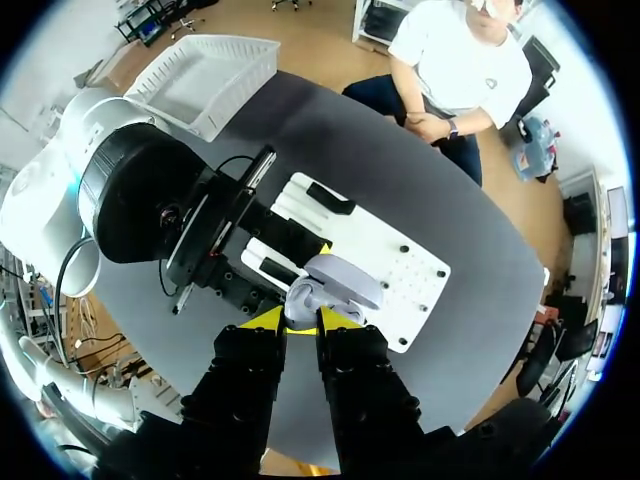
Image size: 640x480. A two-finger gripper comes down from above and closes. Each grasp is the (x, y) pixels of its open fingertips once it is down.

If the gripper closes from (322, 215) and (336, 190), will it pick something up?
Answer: Yes

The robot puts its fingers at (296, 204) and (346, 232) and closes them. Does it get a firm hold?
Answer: No

